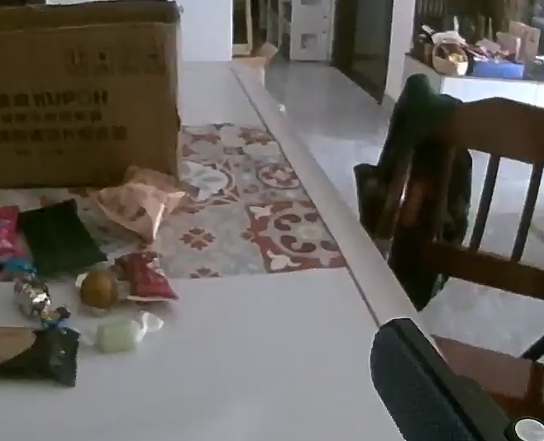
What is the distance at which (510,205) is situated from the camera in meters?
2.048

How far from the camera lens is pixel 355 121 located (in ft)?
8.797

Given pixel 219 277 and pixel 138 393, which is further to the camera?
pixel 219 277

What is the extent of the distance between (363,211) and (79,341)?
1.266 ft

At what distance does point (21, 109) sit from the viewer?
0.386 m

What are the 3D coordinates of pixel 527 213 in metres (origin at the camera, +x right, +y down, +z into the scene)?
(0.305, -0.001, 0.552)

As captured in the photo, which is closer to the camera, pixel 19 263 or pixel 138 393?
pixel 138 393

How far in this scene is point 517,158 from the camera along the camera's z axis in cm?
54.1

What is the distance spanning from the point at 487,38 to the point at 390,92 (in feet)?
2.153

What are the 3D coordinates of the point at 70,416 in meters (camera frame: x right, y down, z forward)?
(-0.100, 0.106, 0.240)

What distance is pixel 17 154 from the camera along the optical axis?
0.409 m

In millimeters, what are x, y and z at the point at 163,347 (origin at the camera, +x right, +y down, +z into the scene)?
(-62, 76, 292)

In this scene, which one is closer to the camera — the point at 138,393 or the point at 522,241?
the point at 138,393

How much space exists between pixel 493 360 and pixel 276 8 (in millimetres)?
3624

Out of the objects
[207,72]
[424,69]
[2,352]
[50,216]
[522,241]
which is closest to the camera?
[2,352]

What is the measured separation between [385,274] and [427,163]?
243 mm

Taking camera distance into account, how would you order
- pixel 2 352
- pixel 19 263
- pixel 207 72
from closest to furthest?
1. pixel 2 352
2. pixel 19 263
3. pixel 207 72

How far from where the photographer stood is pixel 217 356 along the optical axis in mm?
292

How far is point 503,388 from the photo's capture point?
589 mm

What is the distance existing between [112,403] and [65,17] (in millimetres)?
409

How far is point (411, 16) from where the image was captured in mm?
2472

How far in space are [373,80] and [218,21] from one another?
182.7 cm

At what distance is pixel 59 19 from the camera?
1.560 feet
